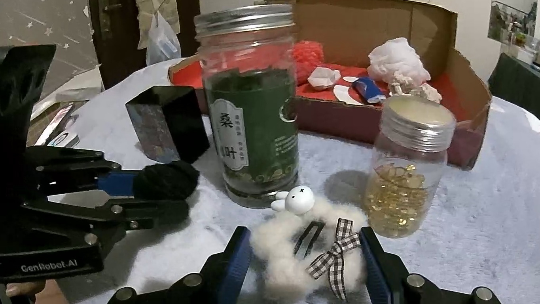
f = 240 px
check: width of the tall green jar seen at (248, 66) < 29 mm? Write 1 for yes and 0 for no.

0

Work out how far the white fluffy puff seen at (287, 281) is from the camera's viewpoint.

about 98 mm

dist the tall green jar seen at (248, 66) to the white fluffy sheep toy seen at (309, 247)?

about 92 mm

